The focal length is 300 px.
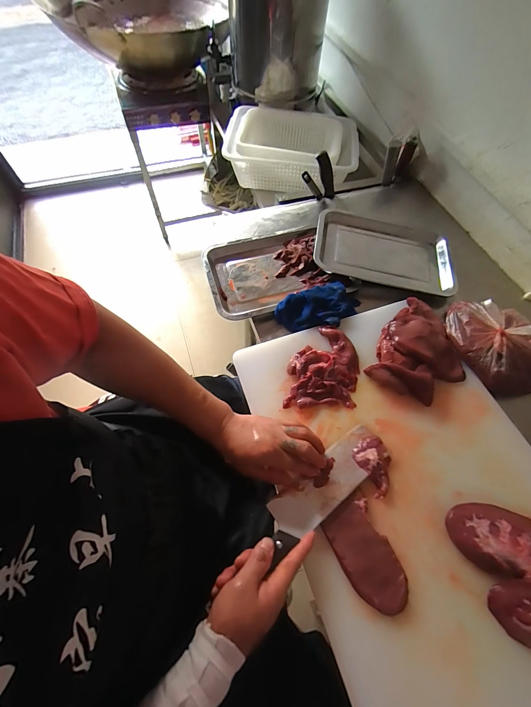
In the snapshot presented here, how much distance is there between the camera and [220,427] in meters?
0.43

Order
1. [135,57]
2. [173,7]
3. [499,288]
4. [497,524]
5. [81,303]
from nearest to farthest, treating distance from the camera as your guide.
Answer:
1. [81,303]
2. [497,524]
3. [499,288]
4. [135,57]
5. [173,7]

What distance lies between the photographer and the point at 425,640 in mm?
351

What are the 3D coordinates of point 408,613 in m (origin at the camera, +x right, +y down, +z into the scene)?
(0.180, 0.328, 0.364)

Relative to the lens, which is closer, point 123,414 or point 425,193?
point 123,414

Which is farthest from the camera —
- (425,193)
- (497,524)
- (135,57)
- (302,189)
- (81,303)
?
(135,57)

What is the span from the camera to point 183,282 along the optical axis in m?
1.62

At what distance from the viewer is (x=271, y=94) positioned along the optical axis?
95.1 cm

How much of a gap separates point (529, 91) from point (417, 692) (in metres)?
0.96

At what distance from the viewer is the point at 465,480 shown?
43.3cm

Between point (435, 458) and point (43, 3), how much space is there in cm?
186.4

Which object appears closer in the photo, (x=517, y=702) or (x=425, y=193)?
(x=517, y=702)

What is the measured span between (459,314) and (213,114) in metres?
1.26

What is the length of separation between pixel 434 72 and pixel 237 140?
51.4 cm

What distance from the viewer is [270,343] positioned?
0.55 meters

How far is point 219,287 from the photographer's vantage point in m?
0.62

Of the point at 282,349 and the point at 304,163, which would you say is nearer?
the point at 282,349

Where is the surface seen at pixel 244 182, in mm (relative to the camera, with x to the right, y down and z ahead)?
(-60, -507, 904)

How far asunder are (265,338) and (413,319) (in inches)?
10.81

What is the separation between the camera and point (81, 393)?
0.54m

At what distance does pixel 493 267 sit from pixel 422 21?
64.9 cm

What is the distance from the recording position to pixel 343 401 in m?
0.50

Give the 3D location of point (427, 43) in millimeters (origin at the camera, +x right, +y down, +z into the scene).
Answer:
(406, -772, 753)
